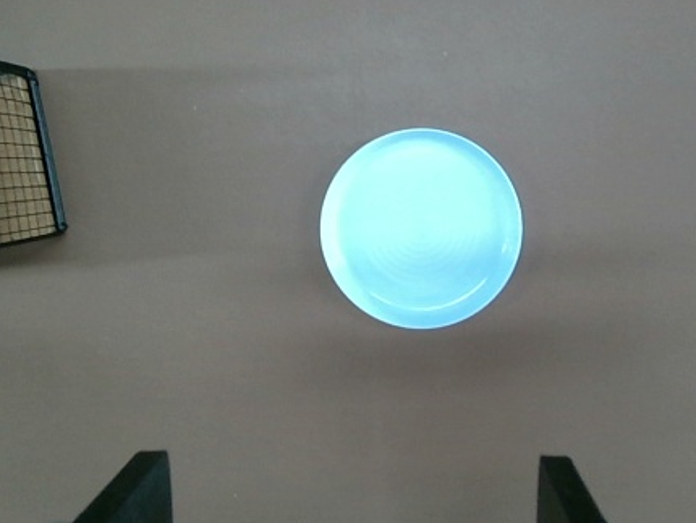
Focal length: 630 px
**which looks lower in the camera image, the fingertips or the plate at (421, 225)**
The fingertips.

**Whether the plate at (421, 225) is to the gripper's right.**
yep

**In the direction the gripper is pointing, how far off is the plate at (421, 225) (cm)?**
Roughly 43.1 cm.

